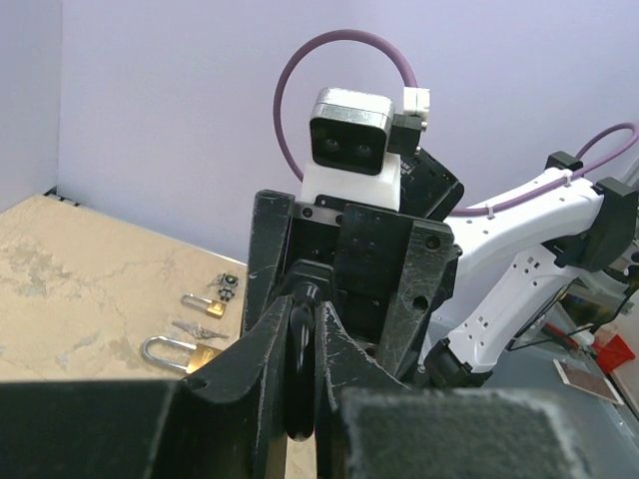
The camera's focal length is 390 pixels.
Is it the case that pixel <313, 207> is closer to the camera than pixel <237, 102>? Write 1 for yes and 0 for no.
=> 1
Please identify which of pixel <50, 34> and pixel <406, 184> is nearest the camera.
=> Pixel <406, 184> sits closer.
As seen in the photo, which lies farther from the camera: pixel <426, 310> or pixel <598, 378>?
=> The farther one is pixel <598, 378>.
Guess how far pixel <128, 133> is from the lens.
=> The camera is 738 mm from pixel <128, 133>.
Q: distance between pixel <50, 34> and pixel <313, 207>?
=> It comes to 683 mm.
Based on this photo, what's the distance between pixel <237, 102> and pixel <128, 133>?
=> Around 226 mm, point to point.
